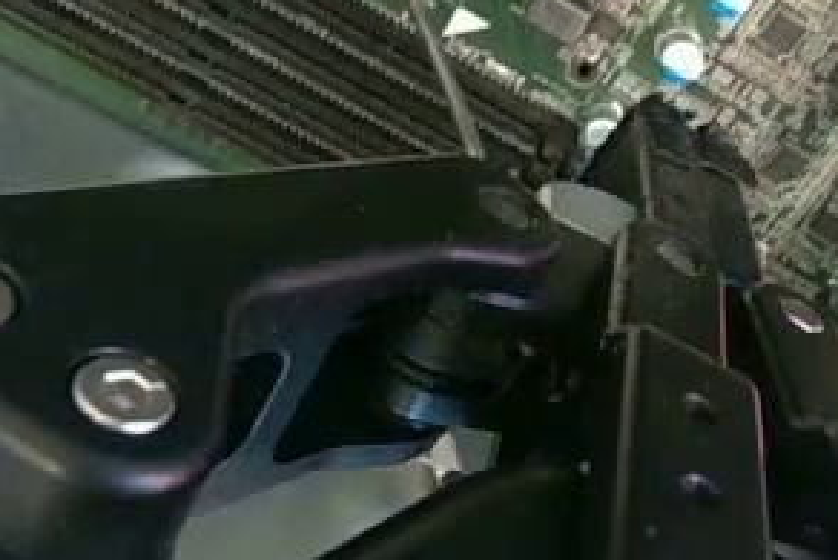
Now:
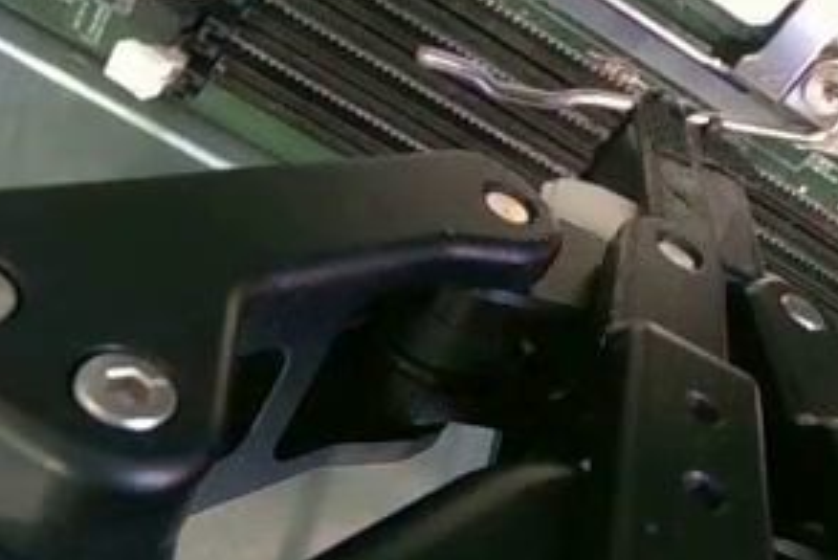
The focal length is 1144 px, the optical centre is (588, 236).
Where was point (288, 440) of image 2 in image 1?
on the gripper
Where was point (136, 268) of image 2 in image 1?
on the gripper
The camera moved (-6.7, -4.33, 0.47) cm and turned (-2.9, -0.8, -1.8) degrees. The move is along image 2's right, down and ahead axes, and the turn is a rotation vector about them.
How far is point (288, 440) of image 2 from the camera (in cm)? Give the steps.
Match in image 1: it moves with the camera, so can't triangulate
Depth by eye ≈ 10.1 cm
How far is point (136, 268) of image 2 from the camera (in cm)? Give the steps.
Match in image 1: it moves with the camera, so can't triangulate
Depth by eye ≈ 8.0 cm
